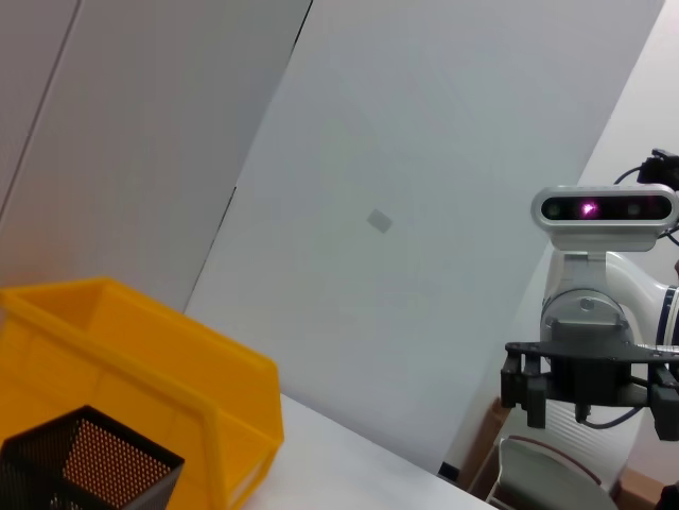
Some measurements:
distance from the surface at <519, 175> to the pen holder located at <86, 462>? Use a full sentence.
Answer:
A straight line from the surface at <519, 175> to the pen holder located at <86, 462> would be 61.9 centimetres long.
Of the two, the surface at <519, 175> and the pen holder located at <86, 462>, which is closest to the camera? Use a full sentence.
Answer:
Between the surface at <519, 175> and the pen holder located at <86, 462>, the one closer to the camera is the pen holder located at <86, 462>.
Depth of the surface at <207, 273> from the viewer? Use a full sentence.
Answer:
The camera is separated from the surface at <207, 273> by 93.3 centimetres.
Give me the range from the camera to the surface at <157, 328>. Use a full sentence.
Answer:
In this image, the depth of the surface at <157, 328> is roughly 59.4 centimetres.
